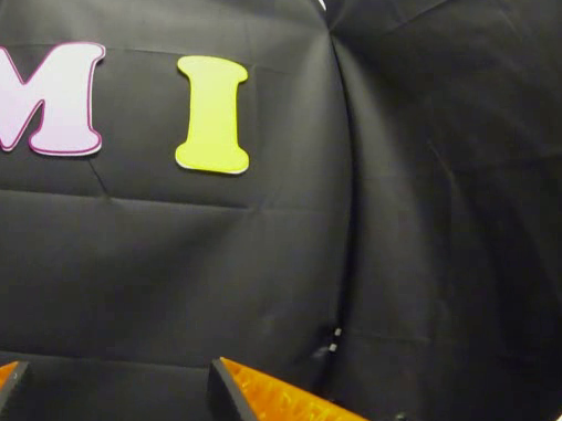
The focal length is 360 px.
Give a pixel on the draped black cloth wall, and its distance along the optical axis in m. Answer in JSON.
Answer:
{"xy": [93, 272], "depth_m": 0.615}

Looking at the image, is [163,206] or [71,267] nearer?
[71,267]

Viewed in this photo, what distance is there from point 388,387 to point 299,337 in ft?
0.896

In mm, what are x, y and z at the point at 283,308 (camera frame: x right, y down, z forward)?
(18, 246, 792)

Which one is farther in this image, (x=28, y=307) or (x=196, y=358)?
(x=196, y=358)

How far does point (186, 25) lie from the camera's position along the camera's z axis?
2.676ft

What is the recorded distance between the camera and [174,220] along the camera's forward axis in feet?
2.304

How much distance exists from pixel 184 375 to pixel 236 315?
18.0 centimetres

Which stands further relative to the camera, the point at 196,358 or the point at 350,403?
the point at 350,403

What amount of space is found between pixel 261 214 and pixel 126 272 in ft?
1.044

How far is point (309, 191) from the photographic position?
2.817 feet

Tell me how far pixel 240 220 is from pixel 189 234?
0.117 metres

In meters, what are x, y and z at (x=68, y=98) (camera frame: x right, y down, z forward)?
(-0.431, -0.287, 0.644)

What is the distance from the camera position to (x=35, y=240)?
573 millimetres

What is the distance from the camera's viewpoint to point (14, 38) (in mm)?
613

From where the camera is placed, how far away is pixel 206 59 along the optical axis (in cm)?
80.7

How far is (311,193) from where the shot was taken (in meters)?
0.860

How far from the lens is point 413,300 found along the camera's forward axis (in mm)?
759
